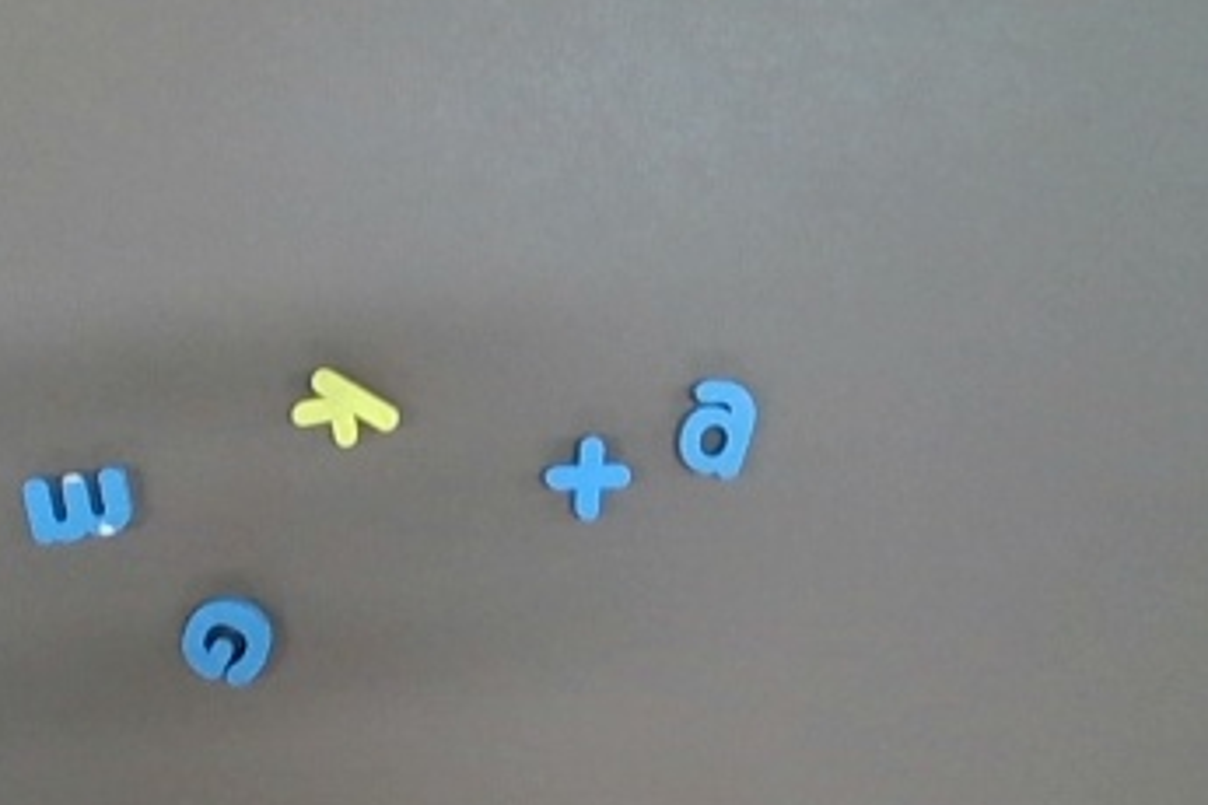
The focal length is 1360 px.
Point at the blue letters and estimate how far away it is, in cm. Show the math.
Location: (229, 642)
Opposite edges: (183, 642), (274, 642)
Apparent size = 274 - 183 = 91 px
True size ≈ 3.4 cm
Depth = focal length × true size / apparent size = 1360 × 3.4 / 91 = 50.8 cm
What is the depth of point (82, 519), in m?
0.488
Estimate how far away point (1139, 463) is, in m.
0.487
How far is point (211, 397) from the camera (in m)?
0.481
